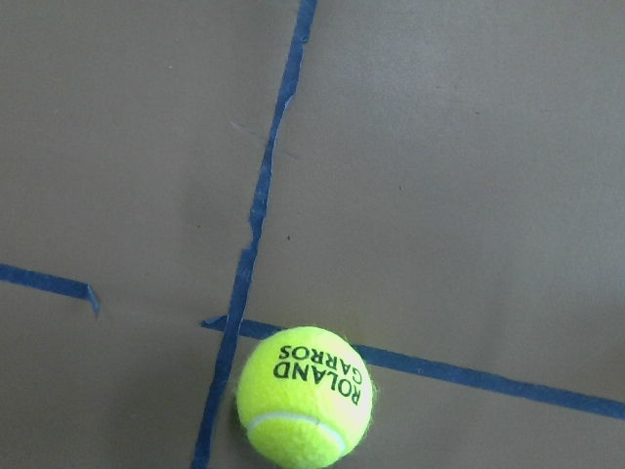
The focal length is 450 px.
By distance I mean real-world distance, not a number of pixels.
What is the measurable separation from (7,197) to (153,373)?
0.142 m

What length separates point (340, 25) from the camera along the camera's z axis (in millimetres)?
282

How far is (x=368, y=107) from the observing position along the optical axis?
0.912ft

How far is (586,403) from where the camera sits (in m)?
0.263

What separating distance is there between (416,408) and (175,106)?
0.234m

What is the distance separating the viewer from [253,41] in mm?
282

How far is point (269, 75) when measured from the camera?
0.921ft

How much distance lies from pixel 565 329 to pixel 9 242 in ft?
1.117

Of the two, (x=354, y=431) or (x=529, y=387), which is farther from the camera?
(x=529, y=387)

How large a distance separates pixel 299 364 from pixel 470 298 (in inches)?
4.64

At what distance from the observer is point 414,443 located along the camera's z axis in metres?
0.263

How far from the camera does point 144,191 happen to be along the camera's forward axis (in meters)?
0.278

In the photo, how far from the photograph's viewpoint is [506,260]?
0.270 m

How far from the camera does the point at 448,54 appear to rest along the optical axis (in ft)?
0.917

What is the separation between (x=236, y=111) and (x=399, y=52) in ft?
0.353

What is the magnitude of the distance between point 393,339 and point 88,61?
25.6 cm

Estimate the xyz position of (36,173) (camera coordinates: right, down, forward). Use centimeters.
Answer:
(-17.2, -3.7, 28.0)

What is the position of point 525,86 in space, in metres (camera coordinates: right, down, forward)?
(0.130, -0.090, 0.277)

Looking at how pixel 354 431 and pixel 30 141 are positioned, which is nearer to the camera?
pixel 354 431

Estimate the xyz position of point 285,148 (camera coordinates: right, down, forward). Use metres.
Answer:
(-0.017, -0.052, 0.277)
